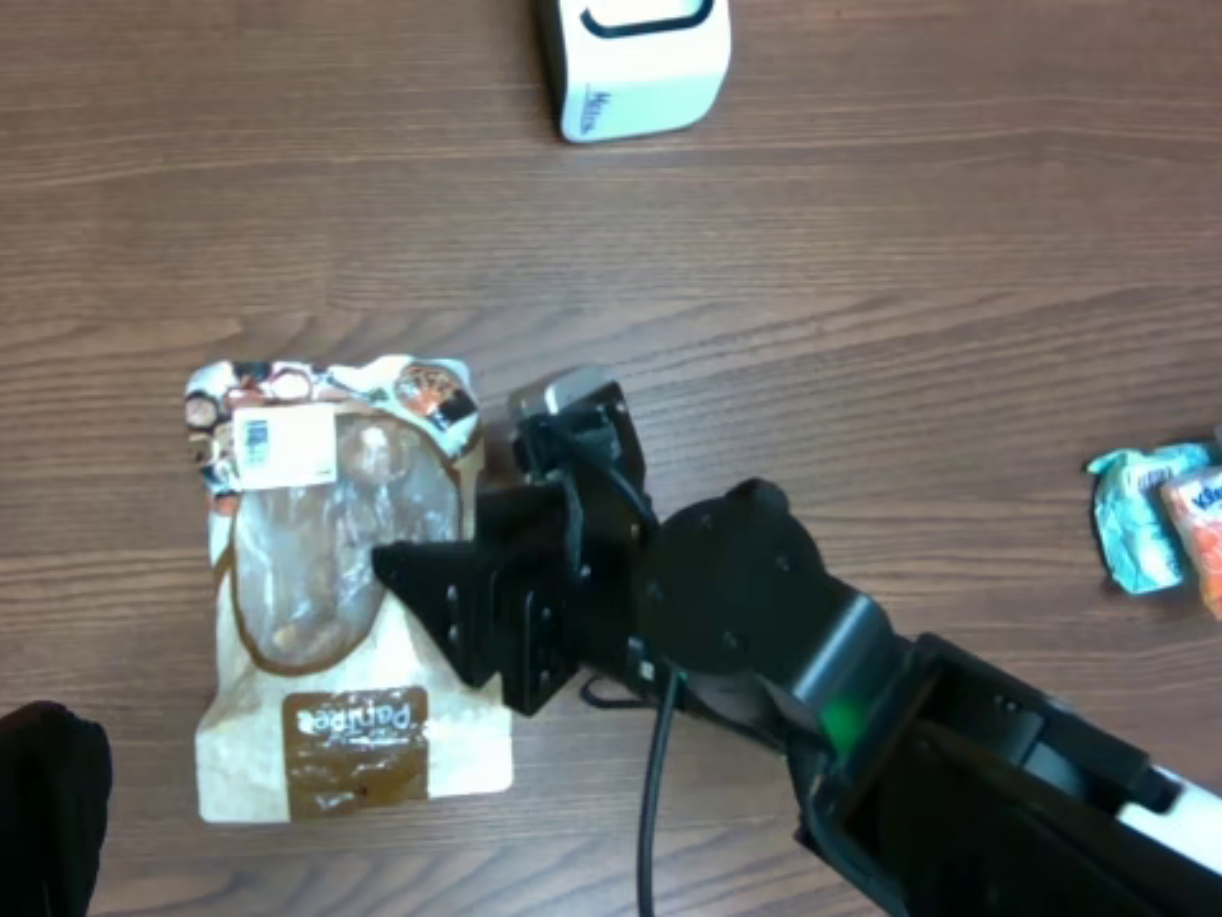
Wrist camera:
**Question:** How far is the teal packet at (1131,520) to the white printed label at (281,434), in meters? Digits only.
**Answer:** 0.463

